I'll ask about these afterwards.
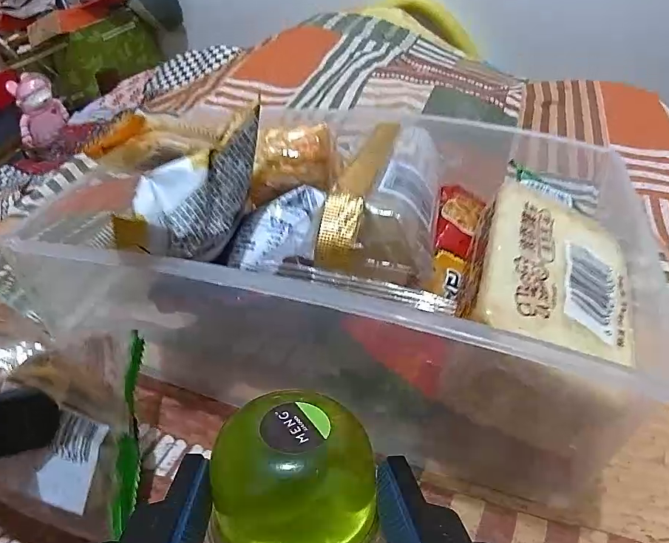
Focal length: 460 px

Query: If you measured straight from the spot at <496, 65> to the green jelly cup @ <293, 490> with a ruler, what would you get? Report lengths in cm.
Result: 157.7 centimetres.
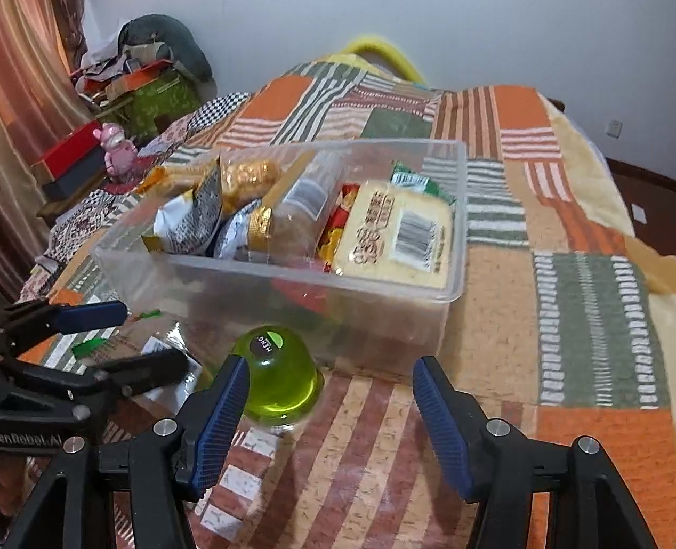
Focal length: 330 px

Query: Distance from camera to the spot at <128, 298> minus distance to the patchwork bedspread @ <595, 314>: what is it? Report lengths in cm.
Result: 6.5 centimetres.
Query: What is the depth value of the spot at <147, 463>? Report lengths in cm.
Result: 5.7 centimetres.
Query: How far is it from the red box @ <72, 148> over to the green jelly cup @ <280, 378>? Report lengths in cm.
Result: 119.0 centimetres.
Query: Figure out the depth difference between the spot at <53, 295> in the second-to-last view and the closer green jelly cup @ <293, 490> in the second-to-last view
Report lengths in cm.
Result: 8.0 centimetres.
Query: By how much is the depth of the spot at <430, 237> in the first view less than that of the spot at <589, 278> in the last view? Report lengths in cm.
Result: 4.2 centimetres.
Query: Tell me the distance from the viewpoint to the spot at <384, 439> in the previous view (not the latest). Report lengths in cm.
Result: 14.1 centimetres.
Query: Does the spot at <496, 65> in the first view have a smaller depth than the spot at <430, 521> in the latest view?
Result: No.
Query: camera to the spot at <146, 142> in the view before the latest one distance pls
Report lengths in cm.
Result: 20.0 centimetres.
